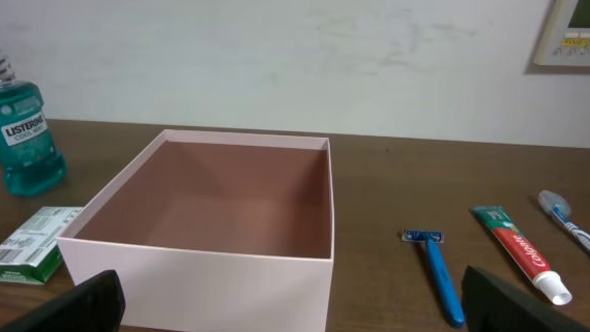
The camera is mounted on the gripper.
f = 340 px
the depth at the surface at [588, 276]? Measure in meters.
0.337 m.
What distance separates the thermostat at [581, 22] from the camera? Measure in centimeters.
49.9 cm.
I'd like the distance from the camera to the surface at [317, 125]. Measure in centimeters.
62.9 cm.
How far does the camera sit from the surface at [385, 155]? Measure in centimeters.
56.1 cm.
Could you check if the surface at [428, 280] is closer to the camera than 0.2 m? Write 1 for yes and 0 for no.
0
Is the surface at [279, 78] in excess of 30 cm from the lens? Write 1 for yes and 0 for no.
1
